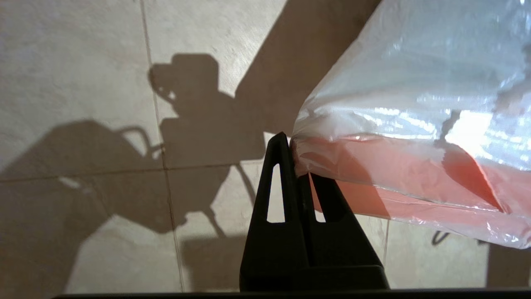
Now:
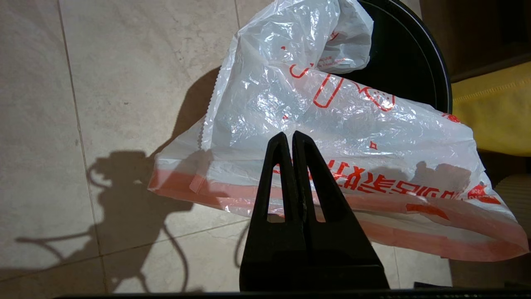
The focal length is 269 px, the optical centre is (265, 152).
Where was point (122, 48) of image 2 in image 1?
out of view
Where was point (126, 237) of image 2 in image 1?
[198, 151]
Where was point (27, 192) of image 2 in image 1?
[73, 67]
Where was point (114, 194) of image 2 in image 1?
[185, 88]
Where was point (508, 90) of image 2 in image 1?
out of view
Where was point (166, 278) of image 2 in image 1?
[244, 212]
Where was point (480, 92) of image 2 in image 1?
out of view
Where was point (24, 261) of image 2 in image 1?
[77, 158]
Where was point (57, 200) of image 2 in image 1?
[110, 85]
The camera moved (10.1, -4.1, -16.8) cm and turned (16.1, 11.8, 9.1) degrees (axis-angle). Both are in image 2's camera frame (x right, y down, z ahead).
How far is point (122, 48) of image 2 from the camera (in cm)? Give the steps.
Match in image 1: out of view, so can't triangulate
Depth by eye ≈ 48.4 cm
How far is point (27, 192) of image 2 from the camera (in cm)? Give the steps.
Match in image 1: (73, 67)
Lens distortion: small
Corrected for the turn = (73, 67) rotated by (-16.1, -11.8, -9.1) degrees = (-24, 177)
Disparity in x = -24 − 27 = -51 px
Pixels from centre = -24 − 265 = -289 px
Depth = (focal length × move right − pixels from centre × move ahead) / disparity = (269 × 10.1 − (-289) × (-16.8)) / (-51) = (2716.9 − 4855.2) / (-51) = -2138.3 / (-51) = 41.9 cm
